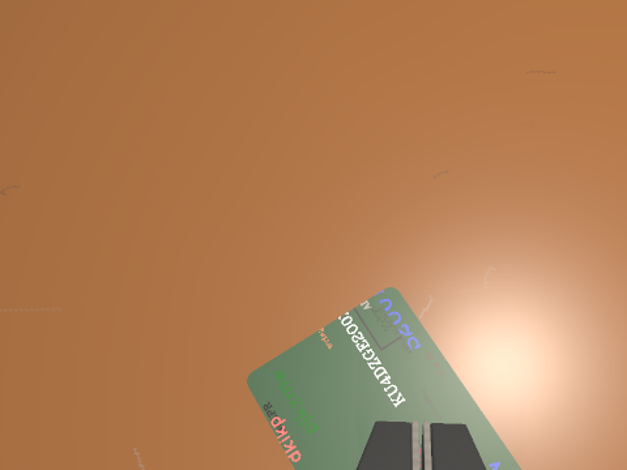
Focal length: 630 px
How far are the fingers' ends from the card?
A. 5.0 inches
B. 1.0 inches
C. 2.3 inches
C. 2.3 inches
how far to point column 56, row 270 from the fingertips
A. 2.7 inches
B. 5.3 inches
B. 5.3 inches
